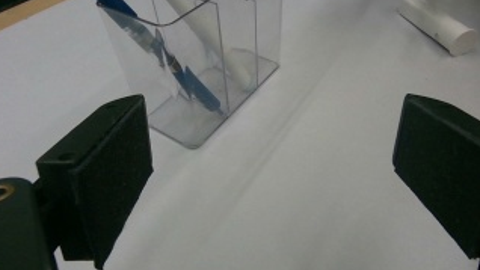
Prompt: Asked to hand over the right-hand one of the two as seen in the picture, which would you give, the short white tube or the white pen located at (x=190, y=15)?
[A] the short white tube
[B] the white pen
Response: A

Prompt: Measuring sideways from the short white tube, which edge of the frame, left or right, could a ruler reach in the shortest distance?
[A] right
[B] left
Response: A

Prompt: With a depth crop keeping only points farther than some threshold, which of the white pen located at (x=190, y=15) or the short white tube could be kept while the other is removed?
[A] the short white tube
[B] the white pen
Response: A

